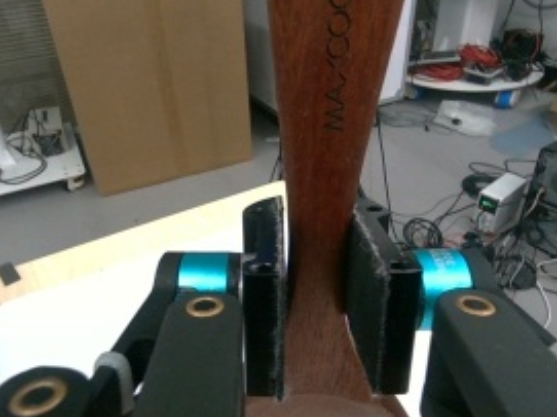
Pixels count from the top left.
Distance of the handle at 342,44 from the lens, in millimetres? Estimated at 70 mm.
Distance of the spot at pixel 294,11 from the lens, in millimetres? Estimated at 69 mm.
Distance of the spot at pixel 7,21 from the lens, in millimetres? Estimated at 2079 mm.
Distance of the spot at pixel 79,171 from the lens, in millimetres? Estimated at 2001 mm.
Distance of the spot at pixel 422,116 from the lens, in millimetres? Estimated at 2603 mm.
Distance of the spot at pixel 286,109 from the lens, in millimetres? Estimated at 78 mm.
